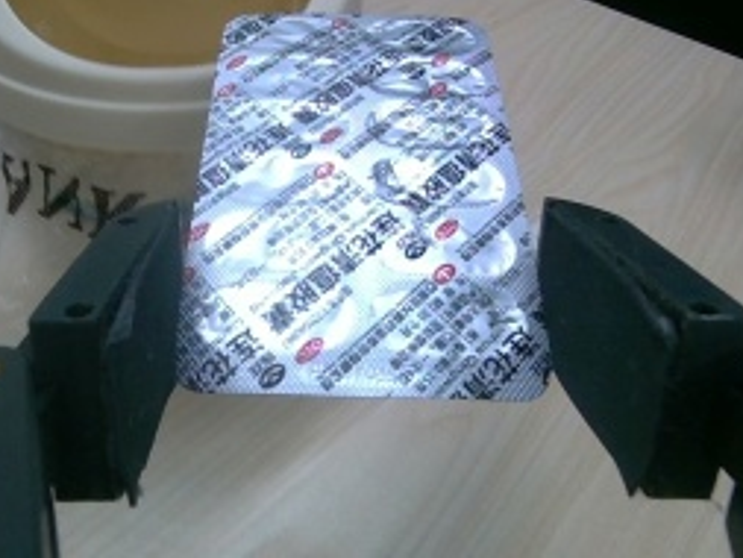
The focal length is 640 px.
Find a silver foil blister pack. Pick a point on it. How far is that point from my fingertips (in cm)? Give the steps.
Where the fingertips would meet: pixel (357, 242), depth ~ 11.2 cm
Silver foil blister pack: pixel (362, 295), depth ~ 9.6 cm
Forward = object depth - fingertip depth = 9.6 - 11.2 = -1.6 cm
Right of the fingertips ~ -0.1 cm
Down from the fingertips ~ 0.7 cm
Total distance = sqrt(forward**2 + right**2 + down**2) = sqrt((-1.6)**2 + (-0.1)**2 + 0.7**2) = 1.7 cm
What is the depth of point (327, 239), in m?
0.101
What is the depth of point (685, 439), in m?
0.070
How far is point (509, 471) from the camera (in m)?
0.243
